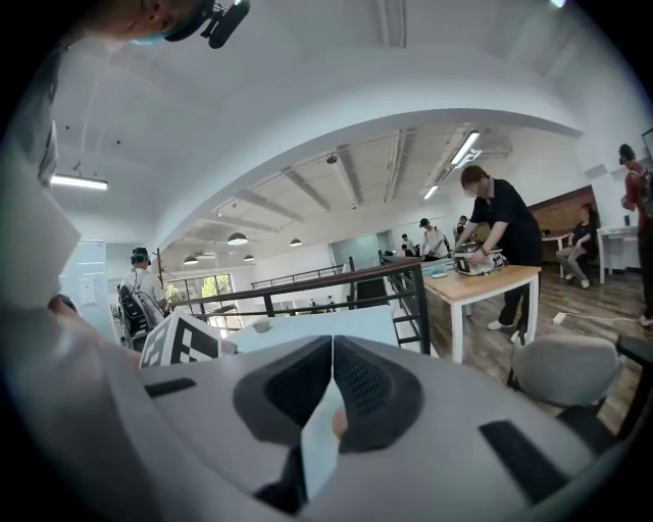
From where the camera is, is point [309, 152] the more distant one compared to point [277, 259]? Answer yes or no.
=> no
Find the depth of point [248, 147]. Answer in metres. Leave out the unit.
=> 1.29
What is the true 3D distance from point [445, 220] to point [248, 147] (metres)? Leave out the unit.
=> 6.10
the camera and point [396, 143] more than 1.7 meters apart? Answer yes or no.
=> yes
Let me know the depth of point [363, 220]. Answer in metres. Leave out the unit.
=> 5.77
